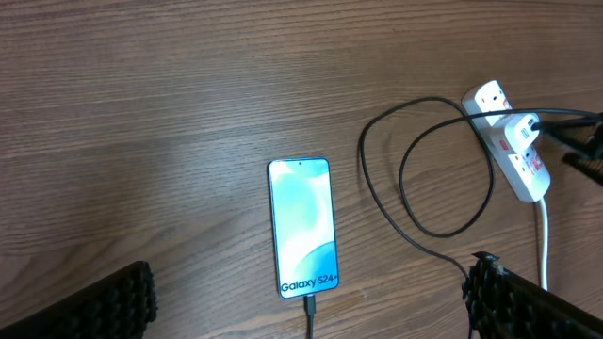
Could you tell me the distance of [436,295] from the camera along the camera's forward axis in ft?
1.416

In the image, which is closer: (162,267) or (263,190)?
(162,267)

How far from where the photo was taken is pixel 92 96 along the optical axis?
0.974 feet

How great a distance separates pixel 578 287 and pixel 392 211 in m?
0.427

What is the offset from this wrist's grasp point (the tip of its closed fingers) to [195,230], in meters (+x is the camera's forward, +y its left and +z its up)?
(0.228, 0.112, -0.030)

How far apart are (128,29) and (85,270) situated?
242mm

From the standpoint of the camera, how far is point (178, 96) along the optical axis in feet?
1.067

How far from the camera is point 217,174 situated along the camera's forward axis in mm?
335

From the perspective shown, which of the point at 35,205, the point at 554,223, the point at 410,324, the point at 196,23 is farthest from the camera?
the point at 554,223

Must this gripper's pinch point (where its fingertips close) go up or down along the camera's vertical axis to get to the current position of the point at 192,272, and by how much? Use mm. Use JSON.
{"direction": "down", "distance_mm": 74}

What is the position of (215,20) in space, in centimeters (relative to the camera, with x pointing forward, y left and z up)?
(34.3, 9.8, 16.9)

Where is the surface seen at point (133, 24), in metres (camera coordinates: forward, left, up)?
(0.313, 0.174, 0.151)

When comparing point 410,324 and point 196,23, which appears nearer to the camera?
point 196,23

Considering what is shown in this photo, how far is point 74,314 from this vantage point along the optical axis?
6.3 cm

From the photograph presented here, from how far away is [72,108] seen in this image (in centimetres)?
29.0

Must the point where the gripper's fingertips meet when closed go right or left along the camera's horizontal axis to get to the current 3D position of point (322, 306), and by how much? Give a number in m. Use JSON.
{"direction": "right", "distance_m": 0.025}

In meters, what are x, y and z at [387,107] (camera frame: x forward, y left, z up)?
(0.421, -0.117, 0.086)

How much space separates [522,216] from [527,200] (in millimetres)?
31

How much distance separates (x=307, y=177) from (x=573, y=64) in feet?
1.950

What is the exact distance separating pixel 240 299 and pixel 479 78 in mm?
479

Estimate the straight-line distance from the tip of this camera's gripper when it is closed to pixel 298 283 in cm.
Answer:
27.4

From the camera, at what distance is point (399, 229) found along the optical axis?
1.328 ft

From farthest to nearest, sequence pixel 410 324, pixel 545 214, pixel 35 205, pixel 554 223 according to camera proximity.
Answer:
pixel 554 223 → pixel 545 214 → pixel 410 324 → pixel 35 205

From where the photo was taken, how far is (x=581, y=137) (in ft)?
1.339

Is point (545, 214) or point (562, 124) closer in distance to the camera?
point (562, 124)

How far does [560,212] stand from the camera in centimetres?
53.9

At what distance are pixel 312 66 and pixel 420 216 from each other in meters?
0.252
